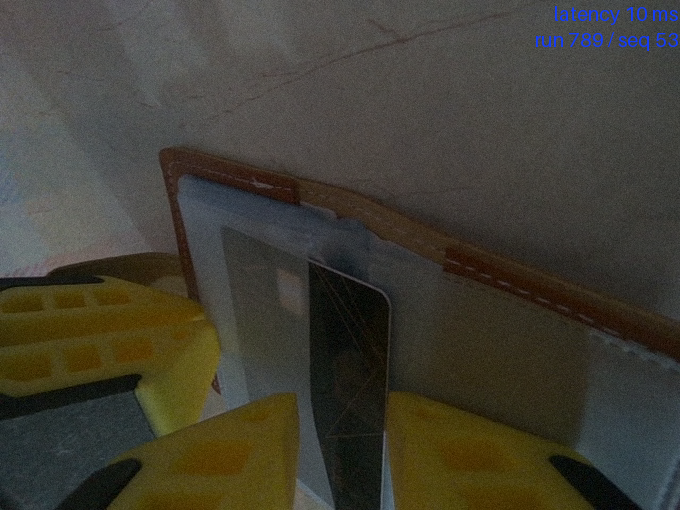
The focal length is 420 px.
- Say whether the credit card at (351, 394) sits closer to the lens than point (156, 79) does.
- Yes
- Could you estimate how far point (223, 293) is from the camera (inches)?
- 5.1 in
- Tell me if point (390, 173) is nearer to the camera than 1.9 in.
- No
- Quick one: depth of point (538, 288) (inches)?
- 2.7 in
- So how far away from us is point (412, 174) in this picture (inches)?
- 3.2 in
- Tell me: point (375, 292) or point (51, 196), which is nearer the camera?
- Point (375, 292)
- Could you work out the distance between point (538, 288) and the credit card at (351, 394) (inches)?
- 2.1 in
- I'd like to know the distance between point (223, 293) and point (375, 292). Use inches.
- 2.3 in
